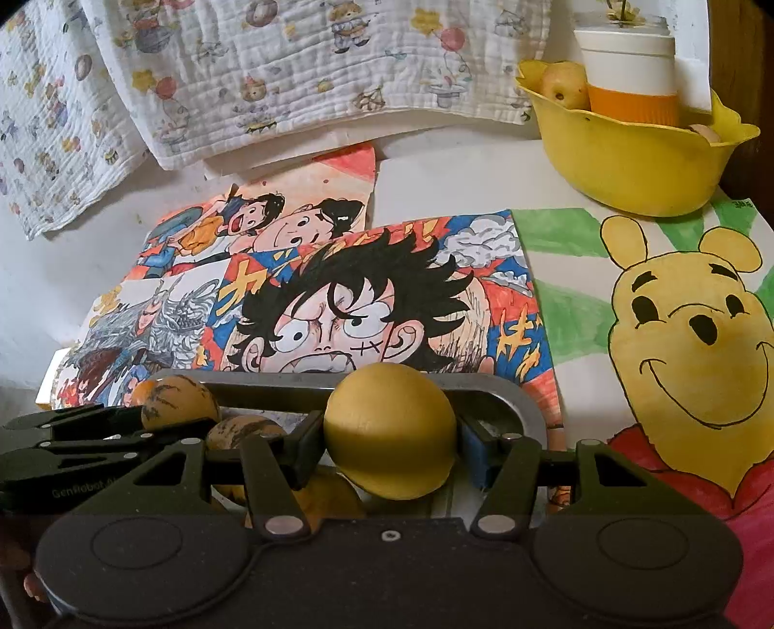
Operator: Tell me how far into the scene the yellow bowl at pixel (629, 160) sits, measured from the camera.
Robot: ~18.9 centimetres
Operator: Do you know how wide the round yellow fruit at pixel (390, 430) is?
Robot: ~4.8 centimetres
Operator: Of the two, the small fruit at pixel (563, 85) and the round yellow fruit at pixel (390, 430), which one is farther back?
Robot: the small fruit
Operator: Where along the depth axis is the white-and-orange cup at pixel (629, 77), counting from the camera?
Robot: ~16.5 centimetres
